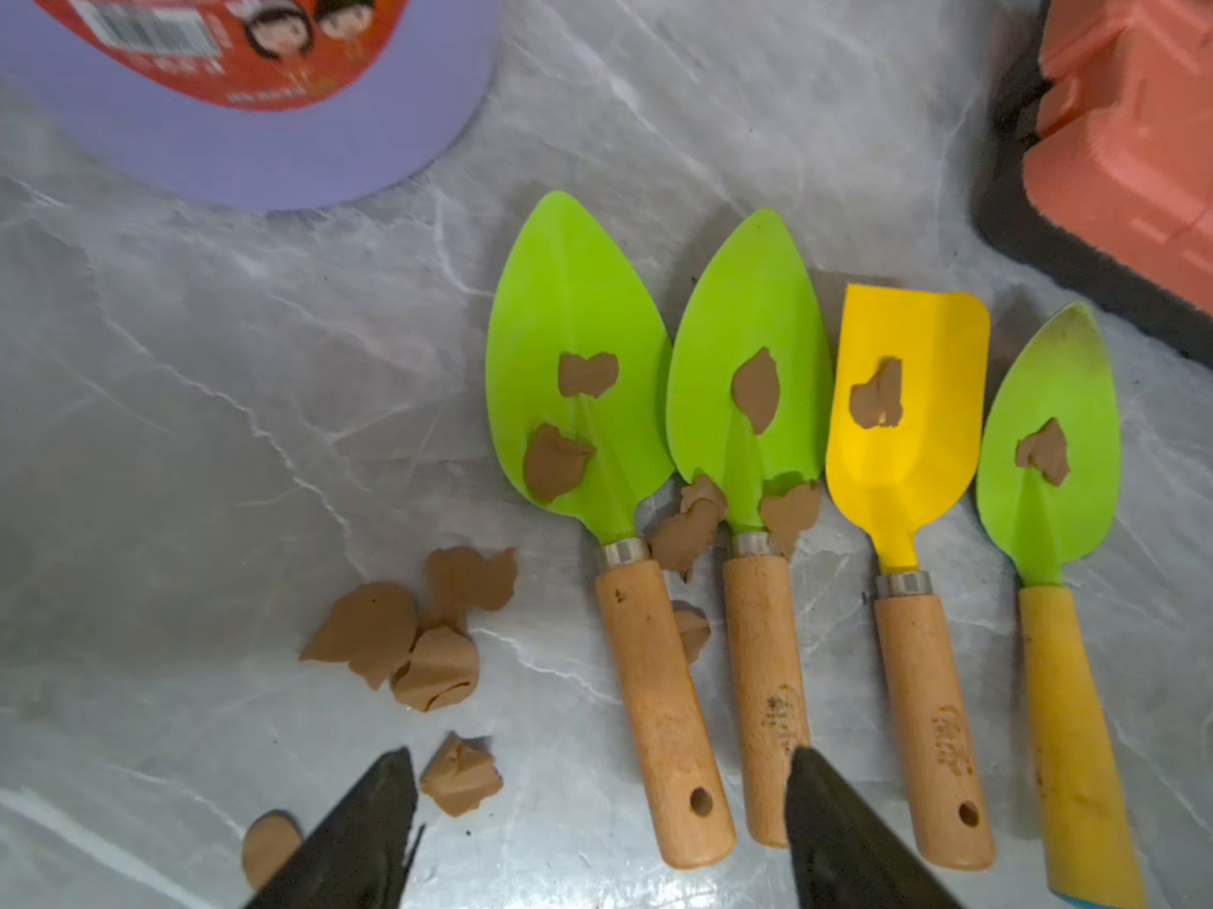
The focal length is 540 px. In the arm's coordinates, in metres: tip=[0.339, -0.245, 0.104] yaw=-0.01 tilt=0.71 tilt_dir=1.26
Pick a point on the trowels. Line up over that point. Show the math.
Trowels: at (747, 337)
Spot straight below the gripper: (532, 698)
Error right in the image ~ 0.078 m
Error up in the image ~ 0.121 m
Image right, in the arm's axes = (cos(yaw), sin(yaw)) = (cos(-0.01), sin(-0.01)) = (1.000, -0.010)
Image up, in the arm's axes = (-sin(yaw), cos(yaw)) = (0.010, 1.000)
Move = error right * image right + error up * image up = 0.078 * (1.000, -0.010) + 0.121 * (0.010, 1.000) = (0.079, 0.120) m
New position = tip + move = (0.339, -0.245) + (0.079, 0.120) = (0.418, -0.125) m
Distance to move = sqrt(0.079**2 + 0.120**2) = 0.144 m
Lined up before moving (within 0.02 m)? 0.144 >= 0.02, so no
